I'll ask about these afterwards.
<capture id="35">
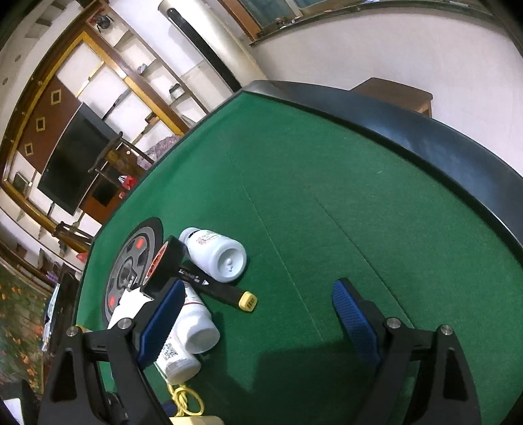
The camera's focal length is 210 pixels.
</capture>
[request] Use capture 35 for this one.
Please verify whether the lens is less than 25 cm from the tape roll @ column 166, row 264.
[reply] yes
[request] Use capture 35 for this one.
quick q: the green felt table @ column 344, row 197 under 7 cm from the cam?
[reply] no
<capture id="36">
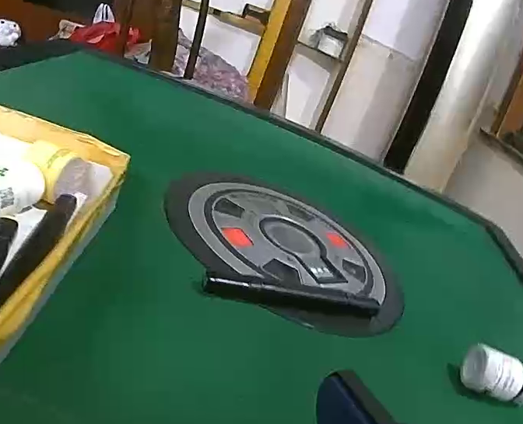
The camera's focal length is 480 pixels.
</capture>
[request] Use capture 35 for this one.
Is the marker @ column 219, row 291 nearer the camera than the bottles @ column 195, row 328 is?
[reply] no
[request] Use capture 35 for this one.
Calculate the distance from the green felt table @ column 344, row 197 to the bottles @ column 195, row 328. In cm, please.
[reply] approx. 14.7 cm
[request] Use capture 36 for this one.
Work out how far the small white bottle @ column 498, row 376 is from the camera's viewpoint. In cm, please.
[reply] approx. 31.3 cm
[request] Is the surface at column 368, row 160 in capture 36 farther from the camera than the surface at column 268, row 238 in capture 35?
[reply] yes
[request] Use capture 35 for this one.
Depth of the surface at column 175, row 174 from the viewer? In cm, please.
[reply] approx. 41.8 cm
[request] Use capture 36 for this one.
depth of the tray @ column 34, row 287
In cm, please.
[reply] approx. 16.2 cm
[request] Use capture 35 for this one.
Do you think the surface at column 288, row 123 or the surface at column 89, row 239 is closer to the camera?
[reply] the surface at column 288, row 123
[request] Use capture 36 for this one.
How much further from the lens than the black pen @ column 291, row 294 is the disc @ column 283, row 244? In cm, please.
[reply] approx. 7.7 cm
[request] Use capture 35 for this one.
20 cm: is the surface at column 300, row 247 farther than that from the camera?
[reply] no
